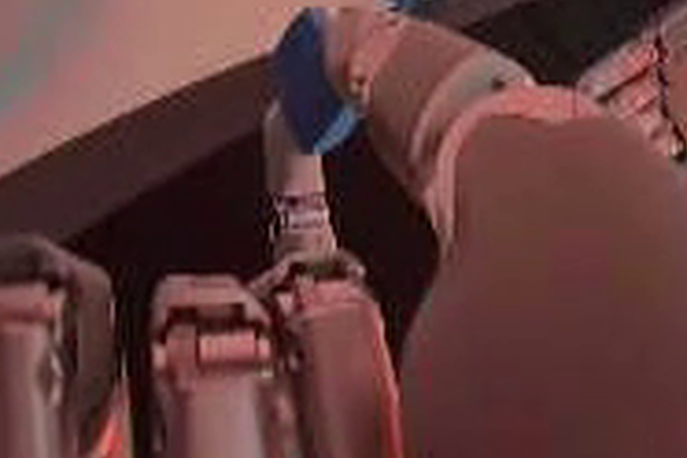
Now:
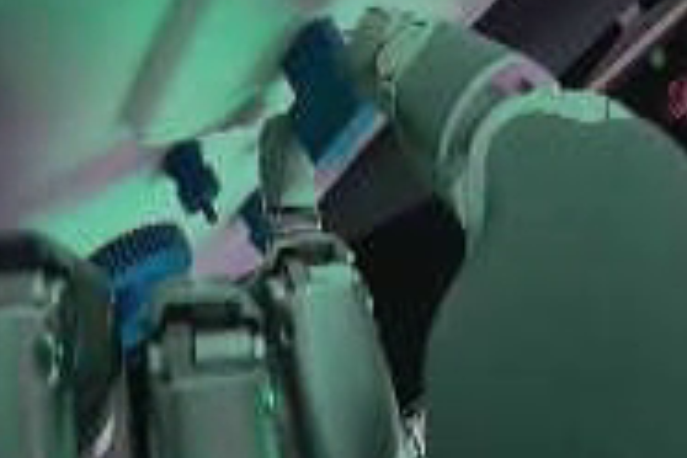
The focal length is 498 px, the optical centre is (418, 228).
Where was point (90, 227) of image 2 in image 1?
out of view
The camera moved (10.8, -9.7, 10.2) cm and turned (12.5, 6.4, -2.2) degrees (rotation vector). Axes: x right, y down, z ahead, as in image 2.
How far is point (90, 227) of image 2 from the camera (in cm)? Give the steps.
Same point in image 1: out of view, so can't triangulate
Estimated depth ~ 13.8 cm
